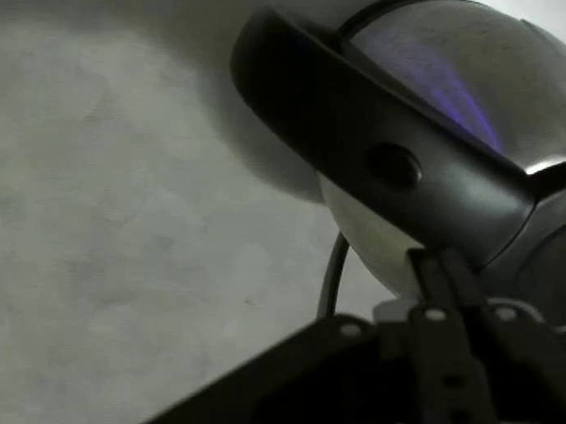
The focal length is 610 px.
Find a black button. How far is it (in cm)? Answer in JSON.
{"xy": [392, 162], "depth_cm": 20.5}
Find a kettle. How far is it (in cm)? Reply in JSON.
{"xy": [440, 154], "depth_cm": 20.3}
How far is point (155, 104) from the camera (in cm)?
40.7
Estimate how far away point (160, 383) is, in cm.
51.4
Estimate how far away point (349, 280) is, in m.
0.489
